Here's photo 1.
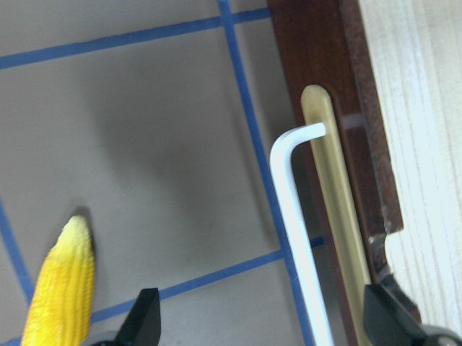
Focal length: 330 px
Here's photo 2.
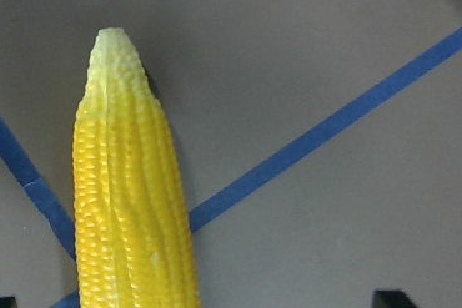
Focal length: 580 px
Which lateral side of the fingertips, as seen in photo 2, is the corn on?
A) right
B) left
B)
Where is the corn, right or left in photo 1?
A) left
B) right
A)
